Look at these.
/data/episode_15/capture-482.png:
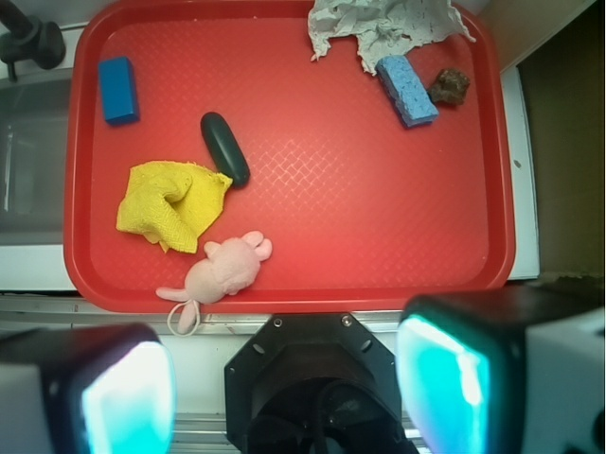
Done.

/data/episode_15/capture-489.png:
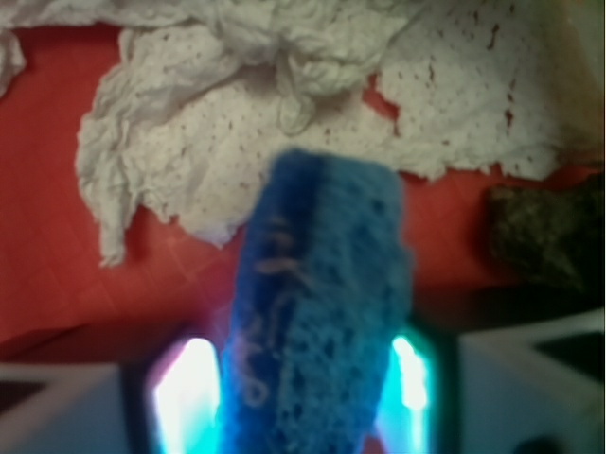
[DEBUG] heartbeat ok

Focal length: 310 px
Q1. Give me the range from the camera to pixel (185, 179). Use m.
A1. Depth: 0.062 m.

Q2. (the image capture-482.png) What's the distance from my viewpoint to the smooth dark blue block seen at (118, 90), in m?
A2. It's about 0.287 m away.

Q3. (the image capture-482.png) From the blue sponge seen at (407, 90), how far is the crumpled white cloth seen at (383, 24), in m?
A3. They're about 0.072 m apart.

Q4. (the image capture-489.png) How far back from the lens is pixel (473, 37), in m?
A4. Its depth is about 0.057 m.

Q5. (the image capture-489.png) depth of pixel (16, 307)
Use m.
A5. 0.066 m from the camera.

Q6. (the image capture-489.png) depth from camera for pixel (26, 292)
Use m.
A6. Pixel (26, 292) sits about 0.066 m away.

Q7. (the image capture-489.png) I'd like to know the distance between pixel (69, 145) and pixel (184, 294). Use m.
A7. Around 0.041 m.

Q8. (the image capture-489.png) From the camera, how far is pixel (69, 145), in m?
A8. Pixel (69, 145) sits about 0.065 m away.

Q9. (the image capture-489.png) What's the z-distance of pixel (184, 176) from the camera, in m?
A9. I'd say 0.062 m.

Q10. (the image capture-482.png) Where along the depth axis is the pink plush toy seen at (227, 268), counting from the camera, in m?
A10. It's roughly 0.262 m from the lens.

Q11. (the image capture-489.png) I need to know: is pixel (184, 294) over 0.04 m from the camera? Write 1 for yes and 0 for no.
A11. 1

